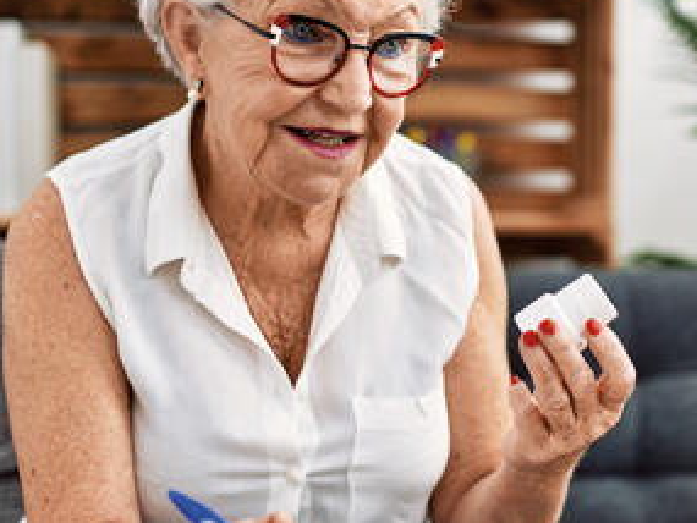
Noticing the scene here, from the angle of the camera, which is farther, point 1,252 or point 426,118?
point 426,118

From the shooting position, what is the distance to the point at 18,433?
1.08m

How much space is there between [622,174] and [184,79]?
171cm

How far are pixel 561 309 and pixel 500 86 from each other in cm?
182

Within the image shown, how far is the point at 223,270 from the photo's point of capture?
1.17 metres

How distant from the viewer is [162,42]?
1.20 meters

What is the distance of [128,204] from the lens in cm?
119

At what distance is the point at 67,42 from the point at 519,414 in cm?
184

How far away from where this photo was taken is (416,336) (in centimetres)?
120

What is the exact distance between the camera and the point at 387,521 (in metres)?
1.18

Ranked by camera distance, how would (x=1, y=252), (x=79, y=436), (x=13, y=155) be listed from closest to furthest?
(x=79, y=436) → (x=1, y=252) → (x=13, y=155)

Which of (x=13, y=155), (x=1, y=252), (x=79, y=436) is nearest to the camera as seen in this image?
(x=79, y=436)

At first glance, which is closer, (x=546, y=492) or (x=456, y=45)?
(x=546, y=492)

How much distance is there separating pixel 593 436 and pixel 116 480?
37cm

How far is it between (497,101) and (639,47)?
330mm

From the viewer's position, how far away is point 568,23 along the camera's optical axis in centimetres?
271

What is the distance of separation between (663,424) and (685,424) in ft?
0.11

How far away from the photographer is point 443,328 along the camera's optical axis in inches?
47.7

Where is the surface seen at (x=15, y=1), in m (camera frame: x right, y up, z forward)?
(-0.61, 0.48, 2.65)

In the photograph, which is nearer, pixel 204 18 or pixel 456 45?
pixel 204 18

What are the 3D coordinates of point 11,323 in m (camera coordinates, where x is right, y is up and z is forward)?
(-0.27, -0.05, 1.12)

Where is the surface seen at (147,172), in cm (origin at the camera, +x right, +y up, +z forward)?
(-17, 8, 121)

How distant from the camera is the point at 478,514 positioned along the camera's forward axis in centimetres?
115
